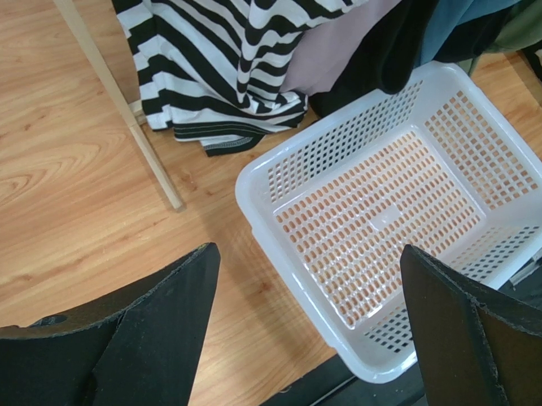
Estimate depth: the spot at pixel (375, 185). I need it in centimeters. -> 51.4 centimeters
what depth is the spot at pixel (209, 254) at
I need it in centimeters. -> 13.7 centimeters
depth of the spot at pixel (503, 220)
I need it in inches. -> 19.0 inches
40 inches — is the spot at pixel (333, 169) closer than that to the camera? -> yes
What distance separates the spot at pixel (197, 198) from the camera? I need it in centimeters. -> 49.1 centimeters
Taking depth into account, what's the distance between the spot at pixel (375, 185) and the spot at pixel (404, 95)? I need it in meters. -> 0.130 meters
